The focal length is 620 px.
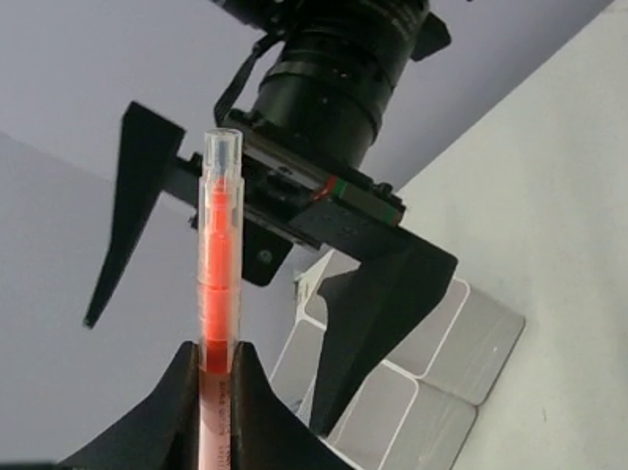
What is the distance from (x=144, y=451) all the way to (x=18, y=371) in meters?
0.747

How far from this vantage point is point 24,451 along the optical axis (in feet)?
2.223

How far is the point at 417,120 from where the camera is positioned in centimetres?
84.1

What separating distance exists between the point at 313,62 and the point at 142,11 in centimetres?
56.9

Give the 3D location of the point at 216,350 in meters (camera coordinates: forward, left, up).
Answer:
(0.134, 0.022, -0.026)

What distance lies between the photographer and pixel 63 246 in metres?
0.864

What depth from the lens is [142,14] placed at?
759 millimetres

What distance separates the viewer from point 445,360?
0.538 metres

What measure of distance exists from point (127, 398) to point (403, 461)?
412mm

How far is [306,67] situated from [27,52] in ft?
2.255

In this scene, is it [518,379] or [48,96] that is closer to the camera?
[518,379]

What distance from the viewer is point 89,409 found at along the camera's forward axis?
75.0cm

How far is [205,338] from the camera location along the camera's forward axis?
0.441 ft

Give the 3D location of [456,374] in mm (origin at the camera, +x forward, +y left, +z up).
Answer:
(544, -124, -122)

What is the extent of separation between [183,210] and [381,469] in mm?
611

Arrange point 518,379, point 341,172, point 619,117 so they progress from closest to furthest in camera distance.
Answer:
1. point 341,172
2. point 518,379
3. point 619,117

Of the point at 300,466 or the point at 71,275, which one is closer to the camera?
the point at 300,466

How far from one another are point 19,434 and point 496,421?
534mm

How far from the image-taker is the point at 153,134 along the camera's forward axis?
217 mm

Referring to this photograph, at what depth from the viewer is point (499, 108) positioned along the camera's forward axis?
76.2 cm

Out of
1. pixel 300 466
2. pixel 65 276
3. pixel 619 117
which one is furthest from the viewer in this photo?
pixel 65 276

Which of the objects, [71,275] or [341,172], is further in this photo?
[71,275]

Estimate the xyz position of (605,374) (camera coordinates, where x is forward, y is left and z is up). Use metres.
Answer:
(0.474, -0.216, -0.105)
